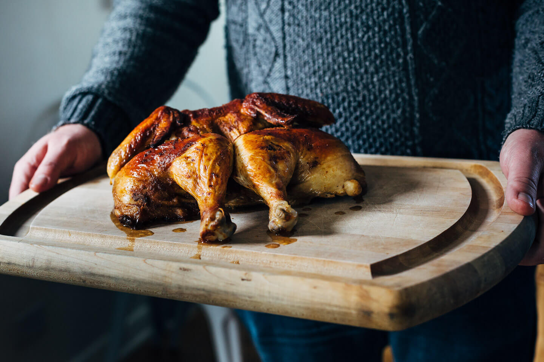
| camera range to the spatchcock chicken @ (229, 154) | 662 millimetres. |
